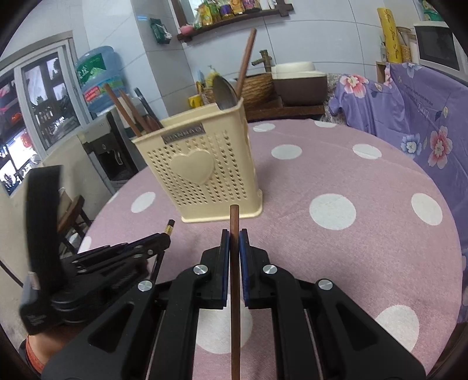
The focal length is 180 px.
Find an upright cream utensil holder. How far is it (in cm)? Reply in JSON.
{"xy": [205, 175], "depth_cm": 22.1}
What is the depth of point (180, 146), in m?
0.197
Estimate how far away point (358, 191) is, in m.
0.234
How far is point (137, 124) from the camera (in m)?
0.217
